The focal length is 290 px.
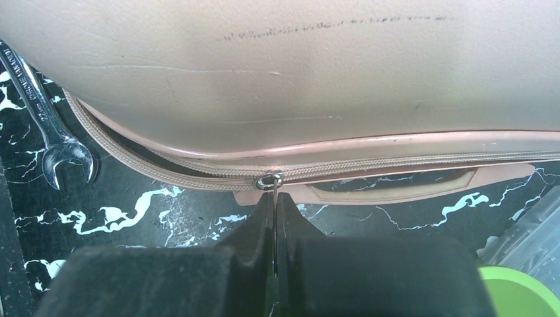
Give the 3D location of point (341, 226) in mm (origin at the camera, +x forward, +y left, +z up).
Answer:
(270, -58, -62)

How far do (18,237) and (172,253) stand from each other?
30.3 cm

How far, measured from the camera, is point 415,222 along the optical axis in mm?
276

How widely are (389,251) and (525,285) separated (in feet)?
0.788

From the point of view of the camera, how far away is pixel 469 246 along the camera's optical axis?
27.9cm

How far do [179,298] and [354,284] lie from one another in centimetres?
1.9

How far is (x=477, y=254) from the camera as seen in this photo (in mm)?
278

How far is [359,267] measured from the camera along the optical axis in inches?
1.26

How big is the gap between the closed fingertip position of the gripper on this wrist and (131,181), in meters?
0.171

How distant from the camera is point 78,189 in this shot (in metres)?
0.251

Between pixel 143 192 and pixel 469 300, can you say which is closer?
pixel 469 300

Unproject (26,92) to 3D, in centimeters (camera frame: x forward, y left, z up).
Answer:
(25.5, 22.9, 6.2)

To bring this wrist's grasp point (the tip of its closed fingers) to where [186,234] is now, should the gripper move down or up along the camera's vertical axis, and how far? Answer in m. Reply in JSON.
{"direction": "down", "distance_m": 0.047}

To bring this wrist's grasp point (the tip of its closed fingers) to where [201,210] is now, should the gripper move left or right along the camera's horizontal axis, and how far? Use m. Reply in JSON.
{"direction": "left", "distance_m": 0.070}

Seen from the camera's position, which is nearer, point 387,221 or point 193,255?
point 193,255

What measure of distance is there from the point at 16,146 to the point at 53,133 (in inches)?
1.29

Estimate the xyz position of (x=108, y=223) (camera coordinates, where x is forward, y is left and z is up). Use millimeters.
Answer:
(251, 152, -55)

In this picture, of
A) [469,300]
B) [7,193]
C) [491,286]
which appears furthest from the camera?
[7,193]

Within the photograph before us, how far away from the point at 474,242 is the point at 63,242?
1.251 ft

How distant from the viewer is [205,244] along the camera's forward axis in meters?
0.257

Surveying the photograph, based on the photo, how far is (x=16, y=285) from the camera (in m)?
0.239

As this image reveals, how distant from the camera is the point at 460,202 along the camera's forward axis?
28.3cm

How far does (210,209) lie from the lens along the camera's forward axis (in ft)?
0.854

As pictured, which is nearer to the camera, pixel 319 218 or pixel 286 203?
pixel 286 203

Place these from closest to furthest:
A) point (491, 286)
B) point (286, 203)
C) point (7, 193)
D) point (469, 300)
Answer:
point (469, 300), point (286, 203), point (491, 286), point (7, 193)

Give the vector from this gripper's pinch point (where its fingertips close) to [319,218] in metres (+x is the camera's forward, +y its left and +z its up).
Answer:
(0.119, -0.039, -0.034)
